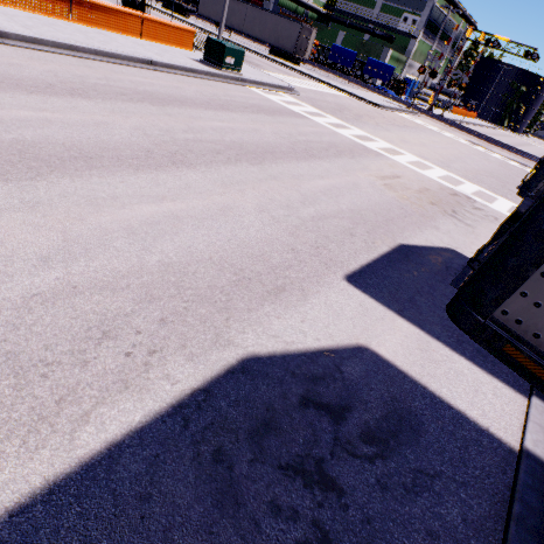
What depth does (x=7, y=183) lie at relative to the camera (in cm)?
500

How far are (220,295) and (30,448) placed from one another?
7.71ft

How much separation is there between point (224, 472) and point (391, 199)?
8871 mm

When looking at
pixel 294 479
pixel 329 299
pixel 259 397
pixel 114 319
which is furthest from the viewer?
pixel 329 299

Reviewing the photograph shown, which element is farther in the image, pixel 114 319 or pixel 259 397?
pixel 114 319

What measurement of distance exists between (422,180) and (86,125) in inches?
418

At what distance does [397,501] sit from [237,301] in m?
2.54

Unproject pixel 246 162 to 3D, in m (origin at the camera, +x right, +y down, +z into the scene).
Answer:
(-0.58, -2.53, 8.79)

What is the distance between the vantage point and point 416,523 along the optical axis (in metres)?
2.81

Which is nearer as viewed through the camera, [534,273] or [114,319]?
[534,273]

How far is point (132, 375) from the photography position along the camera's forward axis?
10.4 ft

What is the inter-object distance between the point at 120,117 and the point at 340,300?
6.85 meters

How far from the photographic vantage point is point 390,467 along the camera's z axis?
3.16 meters

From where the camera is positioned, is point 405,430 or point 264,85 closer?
point 405,430

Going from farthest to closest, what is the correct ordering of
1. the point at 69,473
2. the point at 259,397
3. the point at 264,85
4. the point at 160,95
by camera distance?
1. the point at 264,85
2. the point at 160,95
3. the point at 259,397
4. the point at 69,473

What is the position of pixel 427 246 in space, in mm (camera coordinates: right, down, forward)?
(3323, -527, 7911)

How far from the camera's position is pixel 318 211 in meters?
7.62

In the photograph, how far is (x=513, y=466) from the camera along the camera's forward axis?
11.8 ft

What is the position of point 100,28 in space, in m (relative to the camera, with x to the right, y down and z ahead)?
(-7.53, -10.71, 16.99)

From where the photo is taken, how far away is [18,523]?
213cm

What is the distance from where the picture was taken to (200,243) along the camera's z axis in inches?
206

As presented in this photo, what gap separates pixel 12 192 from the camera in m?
4.88

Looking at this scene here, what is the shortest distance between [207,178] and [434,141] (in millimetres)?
21523
